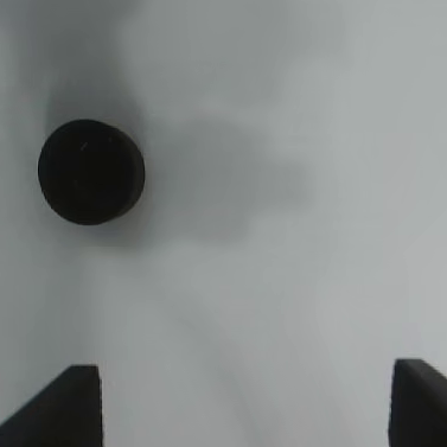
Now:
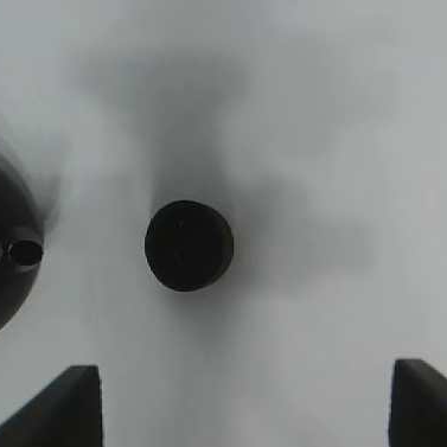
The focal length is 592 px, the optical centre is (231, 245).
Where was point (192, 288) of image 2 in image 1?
[95, 222]
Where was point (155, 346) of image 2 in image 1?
[47, 284]
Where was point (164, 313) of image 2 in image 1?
[58, 247]
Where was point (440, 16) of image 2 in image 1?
out of view
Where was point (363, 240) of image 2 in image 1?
[288, 180]
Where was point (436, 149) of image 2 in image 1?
[374, 87]
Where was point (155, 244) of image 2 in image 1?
[51, 170]
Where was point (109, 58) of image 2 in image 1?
out of view
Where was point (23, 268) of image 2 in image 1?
out of view
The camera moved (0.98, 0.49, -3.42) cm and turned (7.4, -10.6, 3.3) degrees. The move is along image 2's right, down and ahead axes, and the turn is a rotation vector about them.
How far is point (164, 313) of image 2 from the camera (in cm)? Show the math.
Match in image 1: (58, 247)
Lens distortion: small
Without the rotation = (58, 247) rotated by (-7.4, 10.6, -3.3) degrees = (174, 329)
Parallax in y = 329 - 313 = 16 px
Pixels from centre = 329 - 245 = 84 px
Depth = (focal length · move down - pixels from centre · move ahead) / parallax = (592 · 0.49 - 84 · (-3.42)) / 16 = (290.08 - (-287.28)) / 16 = 577.36 / 16 = 36.1 cm
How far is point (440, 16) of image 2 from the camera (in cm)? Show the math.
Match in image 1: out of view, so can't triangulate
Estimated depth ≈ 30.2 cm
